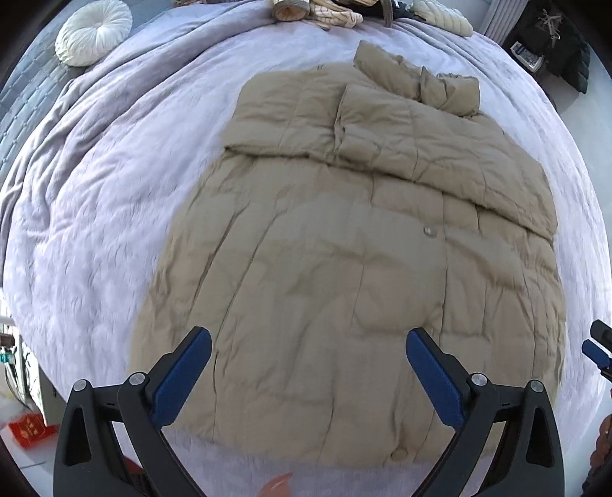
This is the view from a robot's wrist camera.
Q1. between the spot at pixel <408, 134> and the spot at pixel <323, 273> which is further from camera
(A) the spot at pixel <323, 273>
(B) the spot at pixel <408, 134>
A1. B

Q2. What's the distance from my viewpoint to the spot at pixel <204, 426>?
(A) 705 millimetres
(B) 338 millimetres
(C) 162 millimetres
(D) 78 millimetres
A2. C

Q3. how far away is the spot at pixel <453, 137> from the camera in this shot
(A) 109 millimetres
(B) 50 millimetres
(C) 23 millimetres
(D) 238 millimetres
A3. D

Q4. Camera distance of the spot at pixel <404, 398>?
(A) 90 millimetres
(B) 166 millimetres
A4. B

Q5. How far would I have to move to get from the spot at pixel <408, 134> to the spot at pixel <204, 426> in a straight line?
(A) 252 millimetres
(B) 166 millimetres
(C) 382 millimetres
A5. C

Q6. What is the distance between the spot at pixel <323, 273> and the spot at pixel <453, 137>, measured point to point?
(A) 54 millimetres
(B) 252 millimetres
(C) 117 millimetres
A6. B

